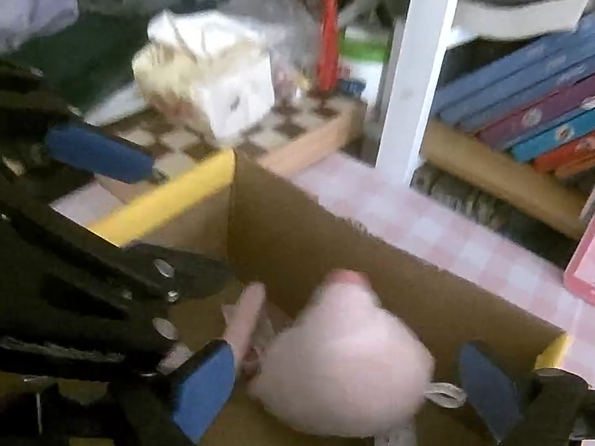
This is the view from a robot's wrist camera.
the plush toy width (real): 8.3 centimetres.
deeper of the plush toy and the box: The box.
